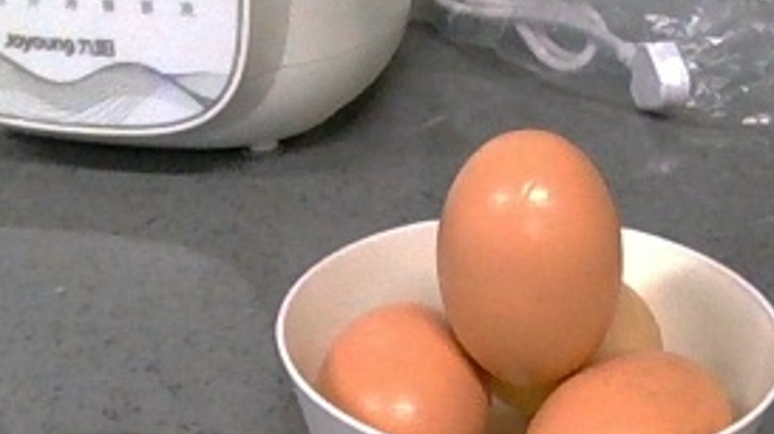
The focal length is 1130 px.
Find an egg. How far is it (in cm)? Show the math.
Position in the image: (398, 373)
Edge pixels: (339, 336), (486, 409)
Size in pixels = √((486 - 339)² + (409 - 336)²) = 164 px
Real size ≈ 4.0 cm
Distance = focal length · real size / size in pixels = 1130 · 4.0 / 164 = 27.6 cm
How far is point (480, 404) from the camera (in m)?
0.269
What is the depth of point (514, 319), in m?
0.250
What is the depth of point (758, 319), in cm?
27.5
